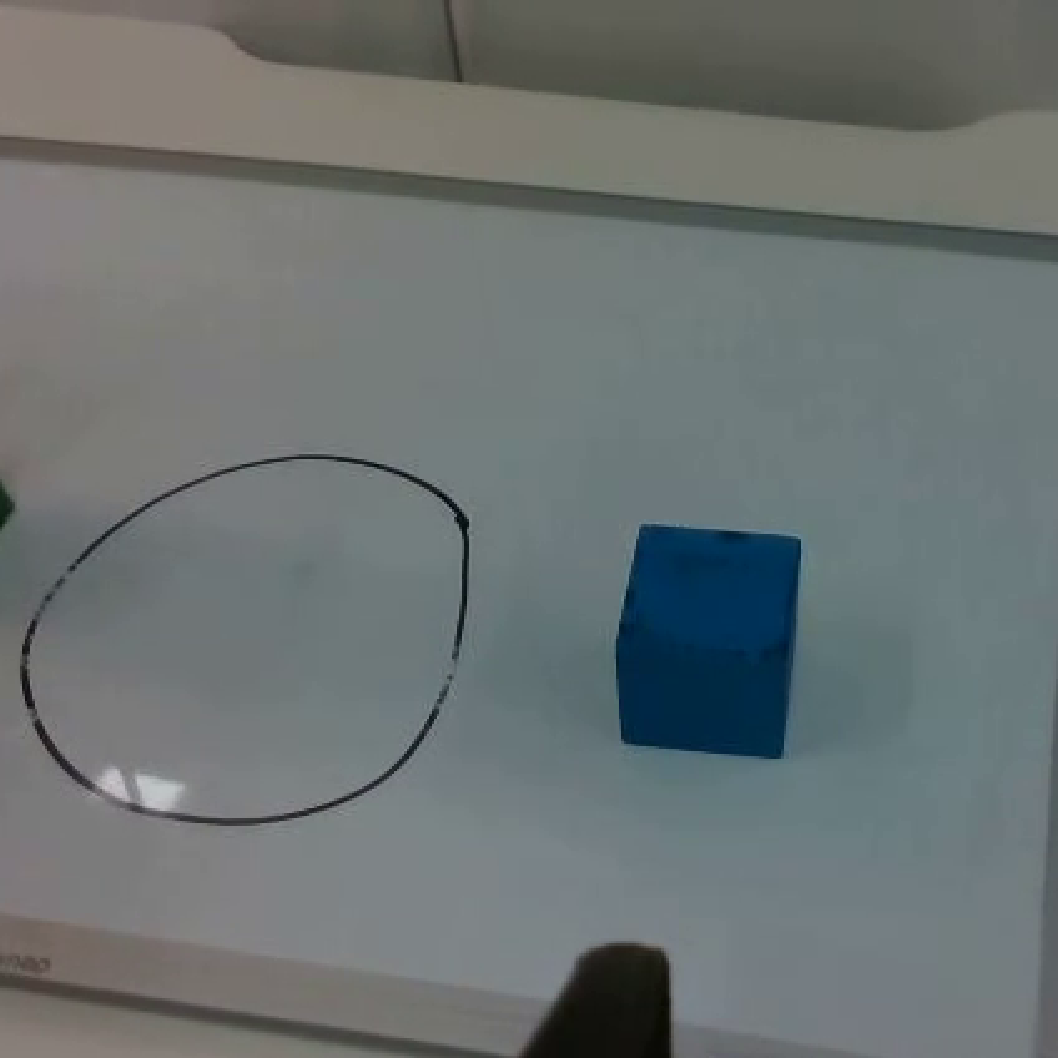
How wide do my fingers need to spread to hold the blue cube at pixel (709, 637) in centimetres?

5.0

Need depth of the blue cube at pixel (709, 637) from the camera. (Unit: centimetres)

43.4

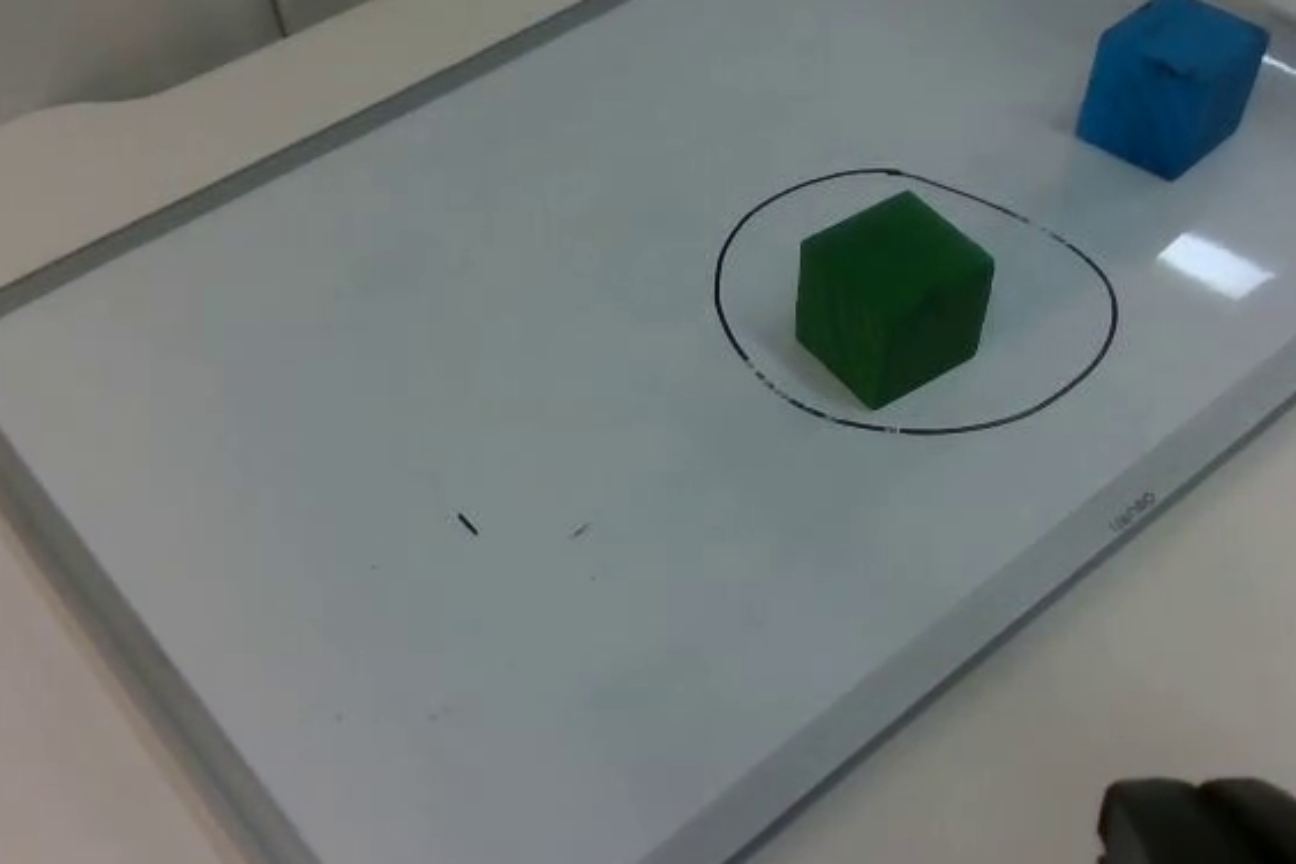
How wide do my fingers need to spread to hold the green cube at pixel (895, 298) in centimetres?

7.6

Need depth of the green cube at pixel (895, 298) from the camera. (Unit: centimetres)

49.0

